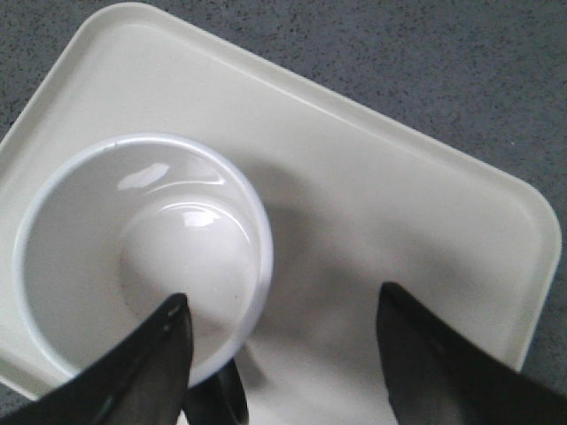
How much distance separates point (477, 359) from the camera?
0.253 ft

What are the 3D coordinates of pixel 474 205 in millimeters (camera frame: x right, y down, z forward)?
(113, 2, 255)

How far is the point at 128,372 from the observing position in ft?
0.252

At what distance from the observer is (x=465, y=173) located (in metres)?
0.257

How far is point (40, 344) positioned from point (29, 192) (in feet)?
0.410

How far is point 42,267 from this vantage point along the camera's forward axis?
0.166 m

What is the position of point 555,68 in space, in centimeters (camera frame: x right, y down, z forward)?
(17.5, -8.5, 28.0)

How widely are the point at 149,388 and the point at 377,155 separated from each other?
20.7cm

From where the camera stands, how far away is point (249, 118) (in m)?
0.263

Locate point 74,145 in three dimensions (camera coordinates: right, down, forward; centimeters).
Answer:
(-12.1, -3.3, 25.8)

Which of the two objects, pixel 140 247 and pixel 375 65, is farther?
pixel 375 65

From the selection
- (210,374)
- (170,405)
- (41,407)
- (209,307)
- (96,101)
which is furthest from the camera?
(96,101)

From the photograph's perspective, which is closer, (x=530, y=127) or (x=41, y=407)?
(x=41, y=407)

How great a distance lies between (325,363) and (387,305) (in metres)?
0.147

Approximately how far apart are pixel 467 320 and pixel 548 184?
0.320ft

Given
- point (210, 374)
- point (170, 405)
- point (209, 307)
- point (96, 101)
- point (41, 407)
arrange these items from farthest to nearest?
1. point (96, 101)
2. point (209, 307)
3. point (210, 374)
4. point (170, 405)
5. point (41, 407)

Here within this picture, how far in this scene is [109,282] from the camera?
0.219 m

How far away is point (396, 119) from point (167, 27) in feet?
0.497

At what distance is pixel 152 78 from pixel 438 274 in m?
0.204

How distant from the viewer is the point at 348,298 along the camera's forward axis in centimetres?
24.3

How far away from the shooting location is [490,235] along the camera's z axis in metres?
0.252

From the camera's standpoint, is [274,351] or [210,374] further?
[274,351]

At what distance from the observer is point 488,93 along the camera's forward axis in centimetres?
27.5
